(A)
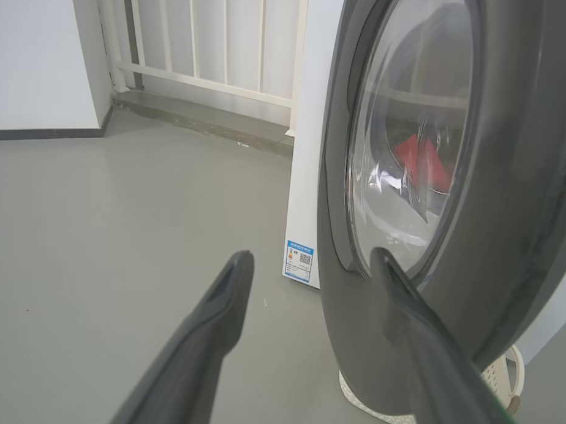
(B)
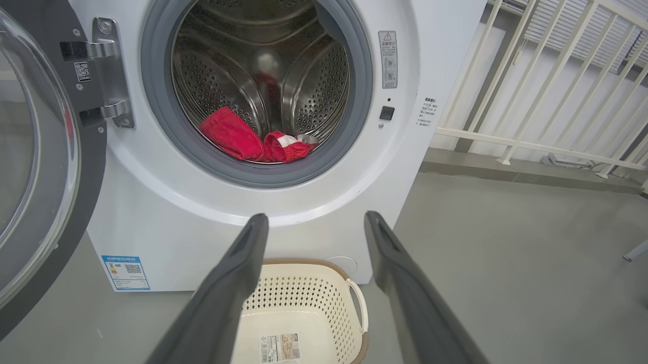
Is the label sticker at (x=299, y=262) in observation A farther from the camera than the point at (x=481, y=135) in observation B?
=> No
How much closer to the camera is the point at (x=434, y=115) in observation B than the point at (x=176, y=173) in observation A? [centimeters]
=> 72 cm
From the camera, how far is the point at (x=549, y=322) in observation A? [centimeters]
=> 45 cm
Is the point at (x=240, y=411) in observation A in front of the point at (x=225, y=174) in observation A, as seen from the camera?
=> Yes
